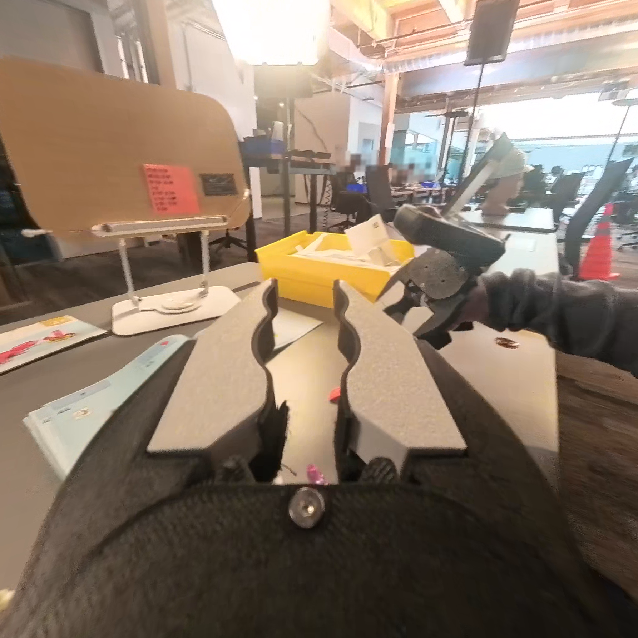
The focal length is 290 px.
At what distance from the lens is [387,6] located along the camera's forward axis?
4578 mm

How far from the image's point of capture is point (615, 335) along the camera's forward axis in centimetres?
29.2

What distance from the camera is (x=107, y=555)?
45mm

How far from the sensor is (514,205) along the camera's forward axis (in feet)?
7.278

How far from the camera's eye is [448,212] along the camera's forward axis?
1022 mm

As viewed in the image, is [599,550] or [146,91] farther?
[599,550]

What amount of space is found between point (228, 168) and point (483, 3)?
7.795ft

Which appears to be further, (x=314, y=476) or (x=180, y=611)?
(x=314, y=476)

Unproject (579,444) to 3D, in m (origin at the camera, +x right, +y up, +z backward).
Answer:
(1.004, -0.480, -1.163)

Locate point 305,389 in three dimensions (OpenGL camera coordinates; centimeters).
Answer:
(-1.8, -8.7, -35.9)

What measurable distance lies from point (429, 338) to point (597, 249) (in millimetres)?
3521

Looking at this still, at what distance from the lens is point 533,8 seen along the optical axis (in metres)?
4.180

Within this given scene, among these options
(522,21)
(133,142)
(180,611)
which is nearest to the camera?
(180,611)

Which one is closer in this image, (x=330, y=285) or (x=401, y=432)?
(x=401, y=432)

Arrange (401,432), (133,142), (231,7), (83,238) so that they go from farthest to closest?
1. (231,7)
2. (133,142)
3. (83,238)
4. (401,432)

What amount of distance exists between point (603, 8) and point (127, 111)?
20.427 ft

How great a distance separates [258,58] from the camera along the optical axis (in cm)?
77.8

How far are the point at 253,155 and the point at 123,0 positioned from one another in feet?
9.215

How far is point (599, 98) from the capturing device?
4.523 metres

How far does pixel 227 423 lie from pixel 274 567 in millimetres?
31

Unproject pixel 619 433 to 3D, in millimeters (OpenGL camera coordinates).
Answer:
(1210, -457, -1217)

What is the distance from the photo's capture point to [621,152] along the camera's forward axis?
459.9 cm

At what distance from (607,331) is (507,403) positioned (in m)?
0.123
